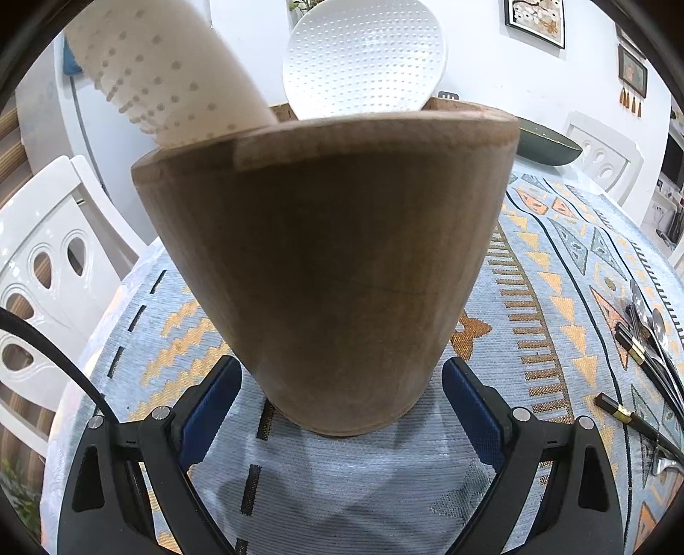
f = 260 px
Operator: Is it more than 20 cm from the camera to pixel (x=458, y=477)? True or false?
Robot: false
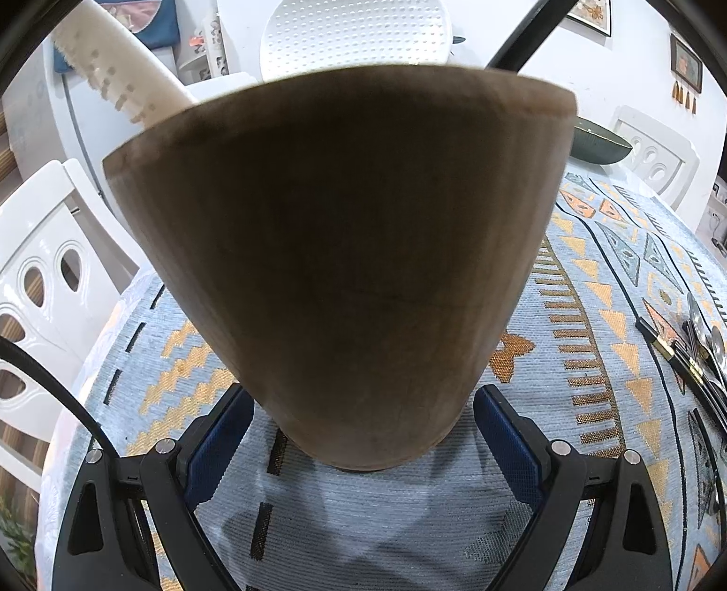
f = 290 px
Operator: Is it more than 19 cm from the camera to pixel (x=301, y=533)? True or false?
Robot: false
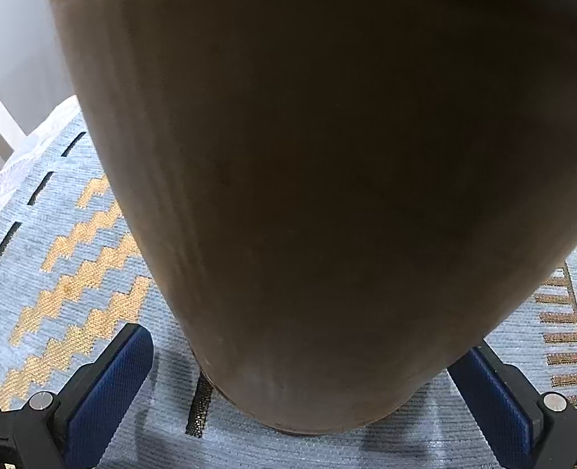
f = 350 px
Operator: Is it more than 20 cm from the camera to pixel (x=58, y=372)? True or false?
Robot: false
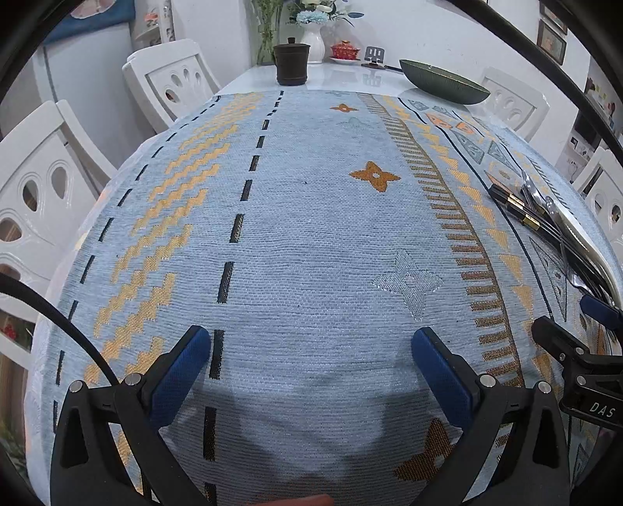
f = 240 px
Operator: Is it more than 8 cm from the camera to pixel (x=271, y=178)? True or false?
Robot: true
